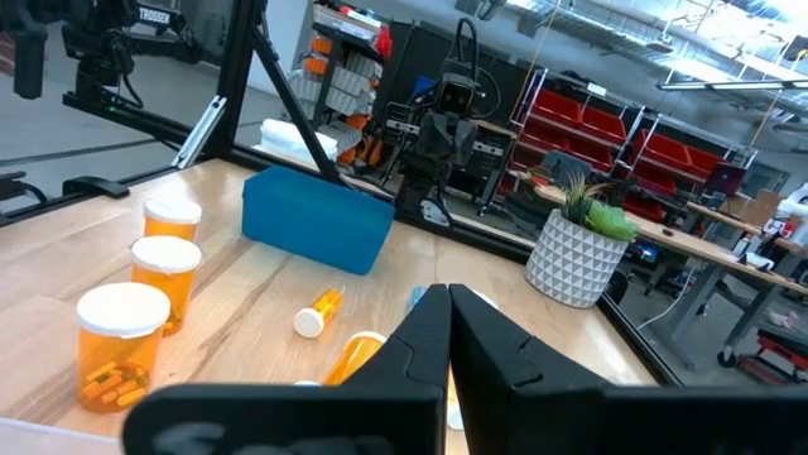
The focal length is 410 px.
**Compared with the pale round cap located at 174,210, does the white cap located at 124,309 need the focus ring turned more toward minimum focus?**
yes

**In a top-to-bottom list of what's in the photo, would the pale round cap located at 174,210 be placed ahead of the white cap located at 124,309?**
yes

